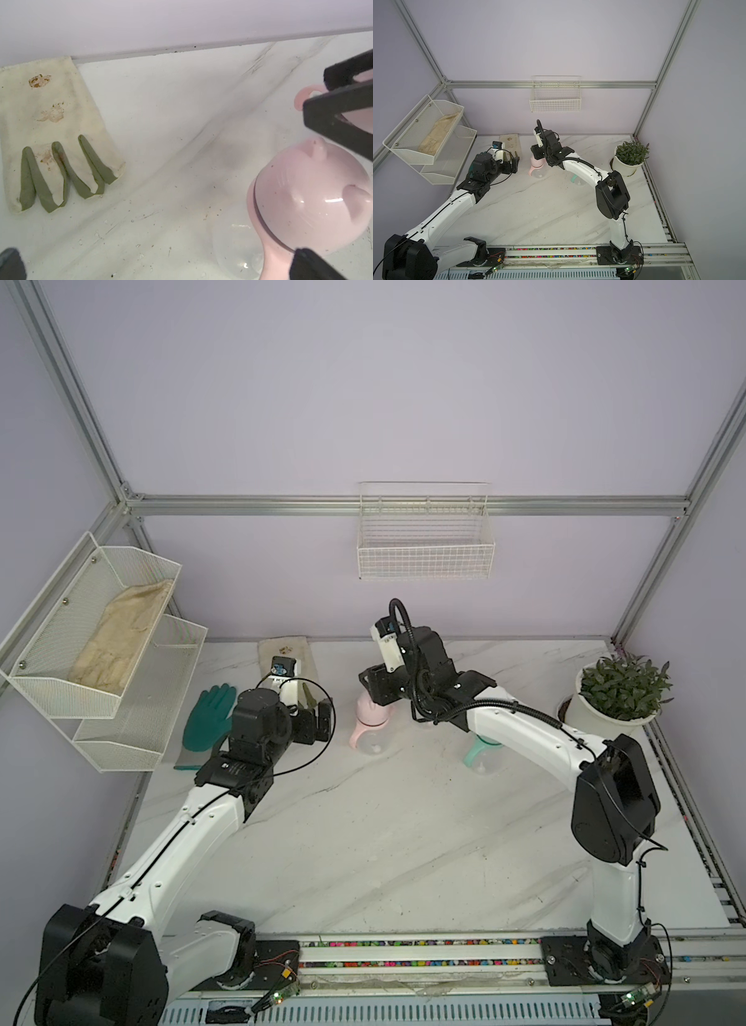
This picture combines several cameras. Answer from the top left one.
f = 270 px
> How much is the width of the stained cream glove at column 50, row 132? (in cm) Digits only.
14.0
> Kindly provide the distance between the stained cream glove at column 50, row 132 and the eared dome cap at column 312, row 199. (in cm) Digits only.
32.8
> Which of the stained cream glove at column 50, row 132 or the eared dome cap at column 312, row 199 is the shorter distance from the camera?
eared dome cap
